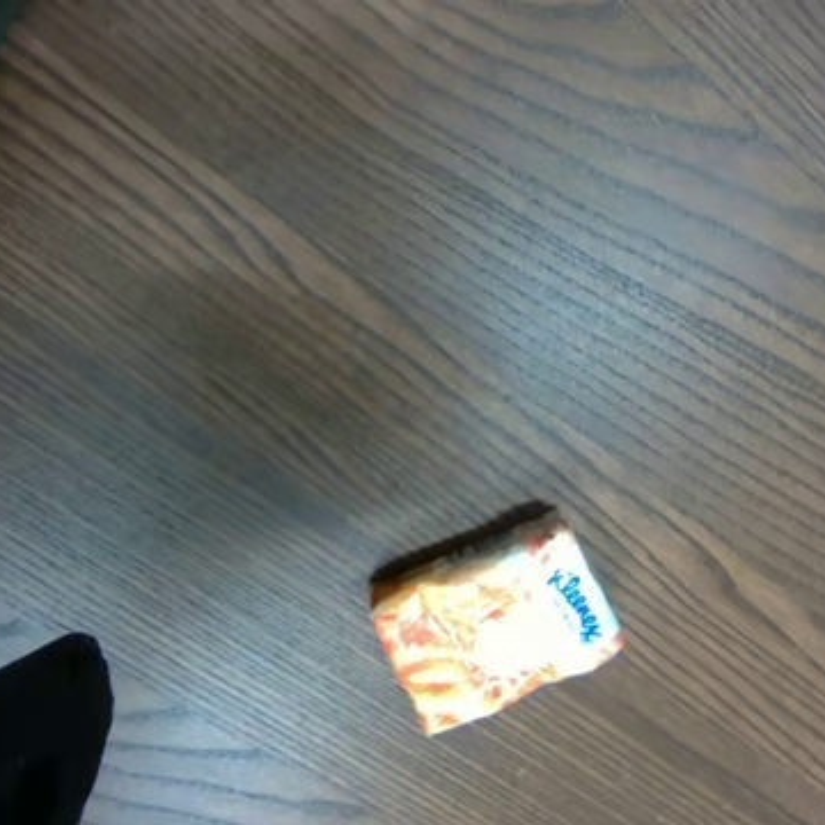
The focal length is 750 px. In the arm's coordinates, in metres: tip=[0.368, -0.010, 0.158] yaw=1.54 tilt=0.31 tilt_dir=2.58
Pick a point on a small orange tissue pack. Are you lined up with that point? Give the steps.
Small orange tissue pack: at (496, 629)
Where the gripper would land: (407, 422)
Offset right in the image ≈ 0.028 m
Offset up in the image ≈ -0.065 m
Image right, in the arm's axes = (cos(yaw), sin(yaw)) = (cos(1.54), sin(1.54)) = (0.031, 1.000)
Image up, in the arm's axes = (-sin(yaw), cos(yaw)) = (-1.000, 0.031)
Move = offset right × image right + offset up × image up = 0.028 × (0.031, 1.000) + (-0.065) × (-1.000, 0.031) = (0.066, 0.026) m
New position = tip + move = (0.368, -0.010) + (0.066, 0.026) = (0.434, 0.016) m
Length of the move = √(0.066² + 0.026²) = 0.071 m
Lined up (within 0.02 m)? 0.071 ≥ 0.02, so no
